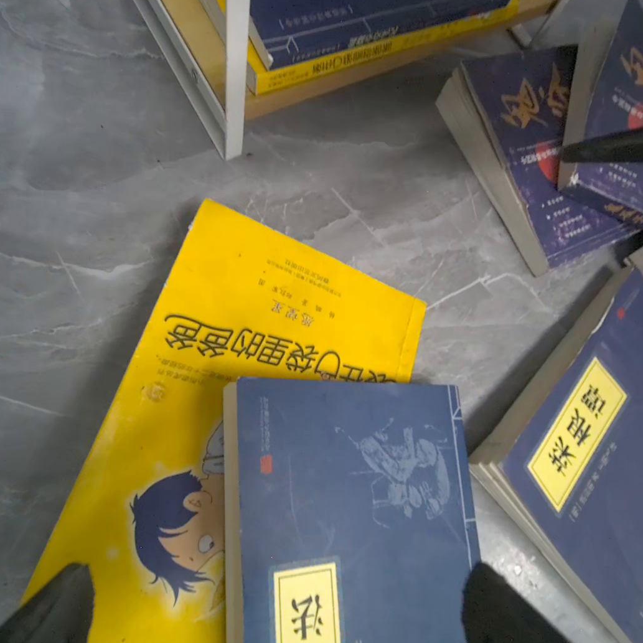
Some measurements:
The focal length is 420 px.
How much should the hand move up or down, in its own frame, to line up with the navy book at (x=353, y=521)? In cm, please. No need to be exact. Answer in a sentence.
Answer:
The up/down offset of the navy book at (x=353, y=521) from the tool axis, in the gripper's own frame, is 6 cm down.
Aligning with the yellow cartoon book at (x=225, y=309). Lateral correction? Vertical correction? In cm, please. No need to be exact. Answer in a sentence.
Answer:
Lining the jaws up with the yellow cartoon book at (x=225, y=309) requires a translation of 3 cm left and 1 cm up.
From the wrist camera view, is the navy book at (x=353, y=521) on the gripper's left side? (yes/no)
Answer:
no
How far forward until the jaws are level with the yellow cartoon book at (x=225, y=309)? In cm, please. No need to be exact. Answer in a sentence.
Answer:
The forward offset of the yellow cartoon book at (x=225, y=309) from the gripper's fingertips along the approach axis is 15 cm.
